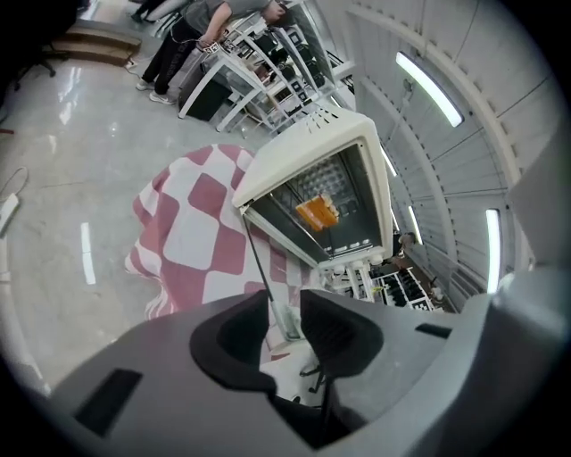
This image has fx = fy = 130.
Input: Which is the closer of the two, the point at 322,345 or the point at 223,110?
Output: point at 322,345
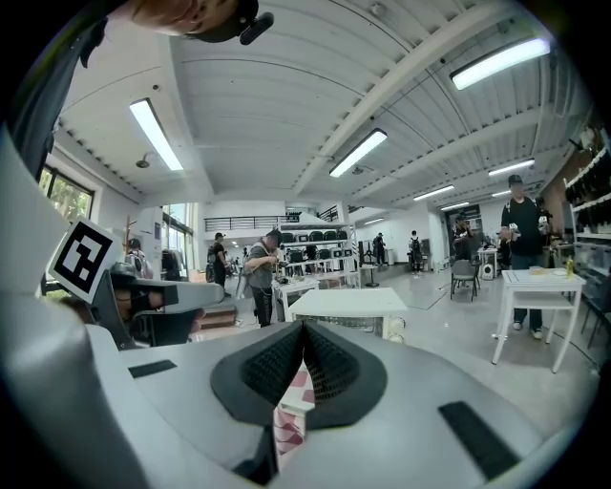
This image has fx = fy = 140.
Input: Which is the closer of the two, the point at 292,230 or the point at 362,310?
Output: point at 362,310
